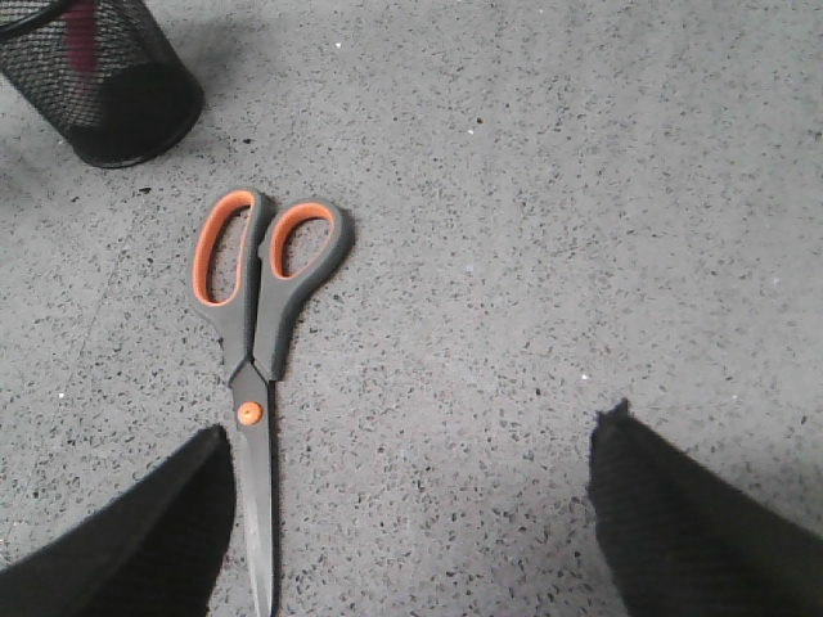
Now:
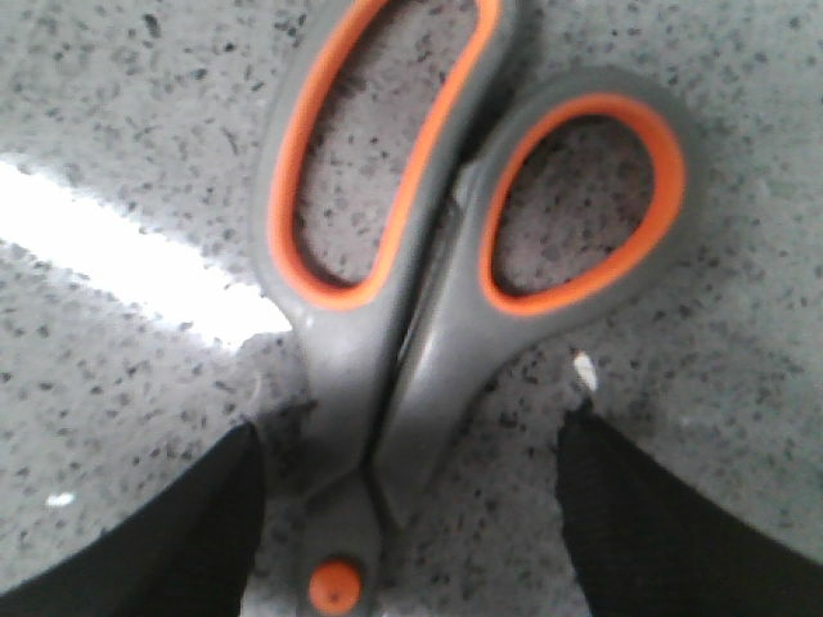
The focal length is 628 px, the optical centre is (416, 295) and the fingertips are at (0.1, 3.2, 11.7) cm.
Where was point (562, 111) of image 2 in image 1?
[287, 216]
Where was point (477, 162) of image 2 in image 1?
[263, 241]
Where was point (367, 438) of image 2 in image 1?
[246, 345]
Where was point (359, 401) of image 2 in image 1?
[239, 333]
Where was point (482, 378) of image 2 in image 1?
[284, 303]
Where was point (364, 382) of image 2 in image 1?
[240, 325]
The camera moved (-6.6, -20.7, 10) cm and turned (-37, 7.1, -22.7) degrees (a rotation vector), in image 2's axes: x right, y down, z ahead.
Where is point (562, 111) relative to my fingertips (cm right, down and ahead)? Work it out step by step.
In image 1: (287, 216)
Lens distortion: small
Corrected for the turn = (287, 216) rotated by (37, -7.1, 22.7) degrees = (296, -416)
Disparity in y = -416 - 111 = -527 px
Pixels from centre = -416 - 295 = -711 px
Depth = (focal length · move down - pixels from centre · move ahead) / disparity = (628 · (-20.7) - (-711) · 10) / (-527) = (-12999.6 - (-7110)) / (-527) = -5889.6 / (-527) = 11.2 cm
Right of the camera = (x - centre x) · depth / focal length = (562 - 416) · 11.2 / 628 = 2.6 cm
Down from the camera = (y - centre y) · depth / focal length = (111 - 295) · 11.2 / 628 = -3.3 cm
From the fingertips = (right, down, depth) - fingertips = (2.6, -3.3, 11.2) - (0.1, 3.2, 11.7) = (2.5, -6.5, -0.5) cm
Would the fingertips close on that exact spot? no
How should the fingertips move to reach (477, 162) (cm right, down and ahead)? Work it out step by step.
In image 1: (263, 241)
Lens distortion: small
Corrected for the turn = (263, 241) rotated by (37, -7.1, 22.7) degrees = (252, -387)
Disparity in y = -387 - 162 = -549 px
Pixels from centre = -387 - 295 = -682 px
Depth = (focal length · move down - pixels from centre · move ahead) / disparity = (628 · (-20.7) - (-682) · 10) / (-549) = (-12999.6 - (-6820)) / (-549) = -6179.6 / (-549) = 11.3 cm
Right of the camera = (x - centre x) · depth / focal length = (477 - 416) · 11.3 / 628 = 1.1 cm
Down from the camera = (y - centre y) · depth / focal length = (162 - 295) · 11.3 / 628 = -2.4 cm
From the fingertips = (right, down, depth) - fingertips = (1.1, -2.4, 11.3) - (0.1, 3.2, 11.7) = (1.0, -5.6, -0.4) cm
Would the fingertips close on that exact spot? no
